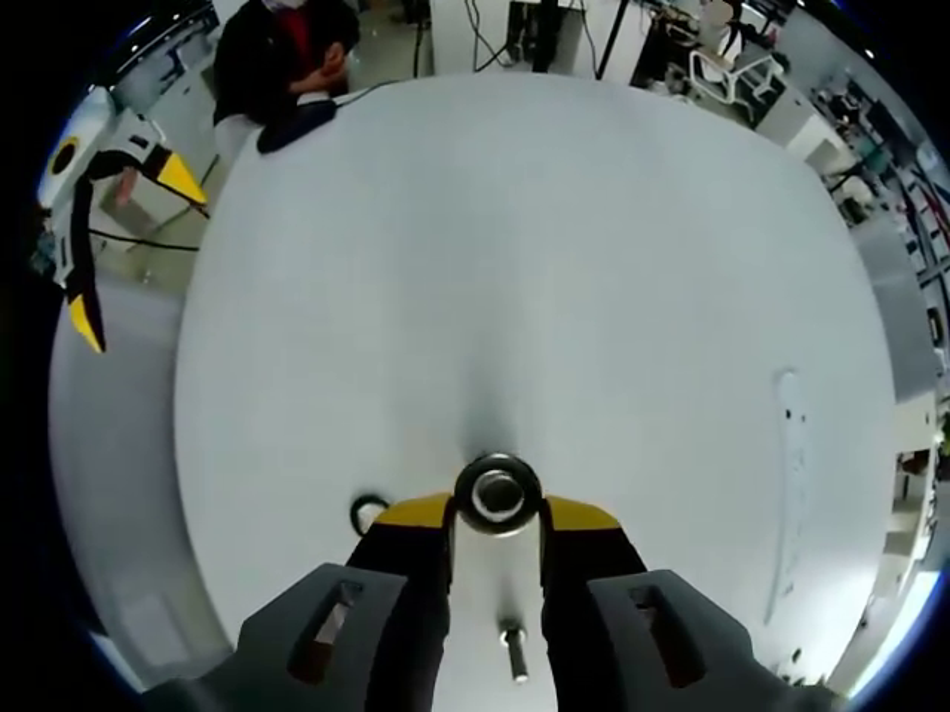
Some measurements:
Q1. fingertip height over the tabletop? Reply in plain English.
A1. The drop is 0.059 m.

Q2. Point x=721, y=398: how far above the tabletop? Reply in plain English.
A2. It's 0.000 m up.

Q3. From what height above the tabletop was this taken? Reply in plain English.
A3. It's 0.195 m up.

